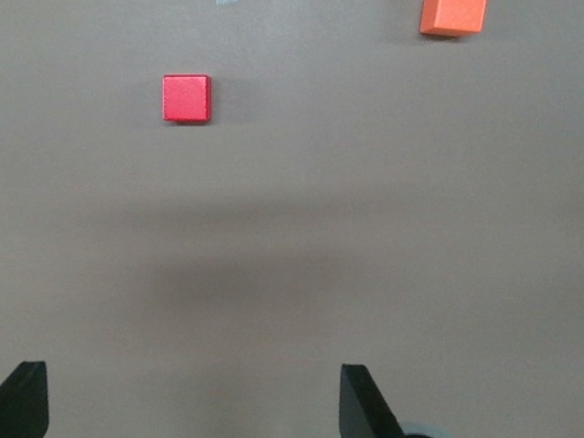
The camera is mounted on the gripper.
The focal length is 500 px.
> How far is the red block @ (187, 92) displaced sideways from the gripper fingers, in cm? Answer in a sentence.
The side-to-side move that centers the gripper on the red block @ (187, 92) is 3.3 centimeters left.
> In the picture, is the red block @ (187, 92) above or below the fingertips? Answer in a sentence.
The red block @ (187, 92) appears above the fingertips in the picture.
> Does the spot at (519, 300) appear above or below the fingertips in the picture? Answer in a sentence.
The spot at (519, 300) appears above the fingertips in the picture.
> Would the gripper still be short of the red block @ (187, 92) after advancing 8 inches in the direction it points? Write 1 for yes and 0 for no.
1
